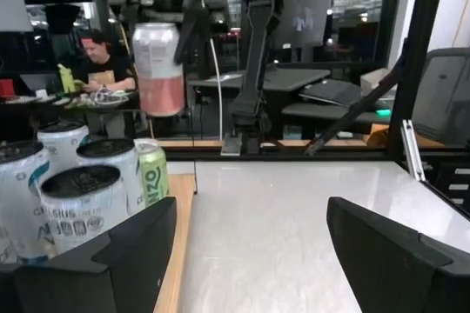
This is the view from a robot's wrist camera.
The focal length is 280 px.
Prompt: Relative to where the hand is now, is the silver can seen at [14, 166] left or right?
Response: left

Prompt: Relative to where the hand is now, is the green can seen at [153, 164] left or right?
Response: left

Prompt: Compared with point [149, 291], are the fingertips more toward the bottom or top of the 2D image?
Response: top

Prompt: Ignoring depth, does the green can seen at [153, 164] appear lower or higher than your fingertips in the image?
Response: higher

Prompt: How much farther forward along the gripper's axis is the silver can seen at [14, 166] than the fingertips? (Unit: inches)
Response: 5.4

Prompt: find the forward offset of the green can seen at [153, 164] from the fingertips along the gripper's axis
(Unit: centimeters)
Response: 24.0

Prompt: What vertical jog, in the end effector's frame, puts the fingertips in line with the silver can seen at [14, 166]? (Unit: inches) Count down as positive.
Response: 1.5

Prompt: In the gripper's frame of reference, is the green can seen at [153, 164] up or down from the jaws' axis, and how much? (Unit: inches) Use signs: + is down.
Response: 2.9

